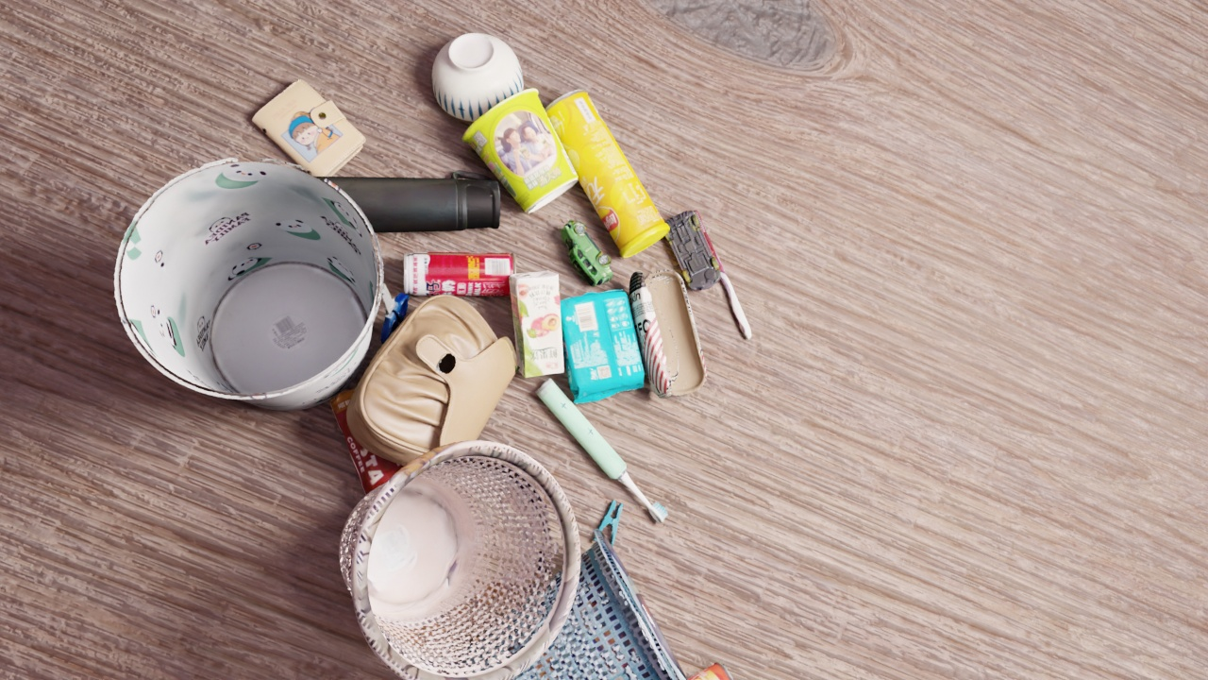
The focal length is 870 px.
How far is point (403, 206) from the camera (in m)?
1.02
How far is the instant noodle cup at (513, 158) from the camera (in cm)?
107.8
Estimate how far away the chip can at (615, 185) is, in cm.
110.8
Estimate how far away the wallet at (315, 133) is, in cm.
106.9
